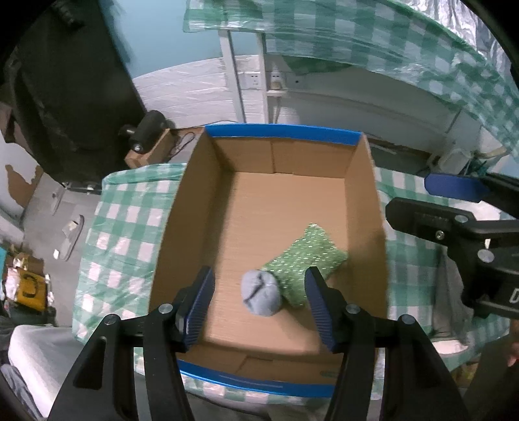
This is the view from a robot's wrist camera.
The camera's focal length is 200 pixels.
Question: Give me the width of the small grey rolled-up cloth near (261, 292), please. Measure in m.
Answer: 0.047 m

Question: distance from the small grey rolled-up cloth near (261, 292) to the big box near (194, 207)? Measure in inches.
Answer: 5.5 in

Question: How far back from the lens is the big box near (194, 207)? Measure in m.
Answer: 0.258 m

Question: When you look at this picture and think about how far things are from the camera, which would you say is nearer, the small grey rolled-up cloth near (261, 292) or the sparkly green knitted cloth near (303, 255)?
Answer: the small grey rolled-up cloth

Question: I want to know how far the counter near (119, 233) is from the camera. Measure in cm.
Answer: 33.2 cm

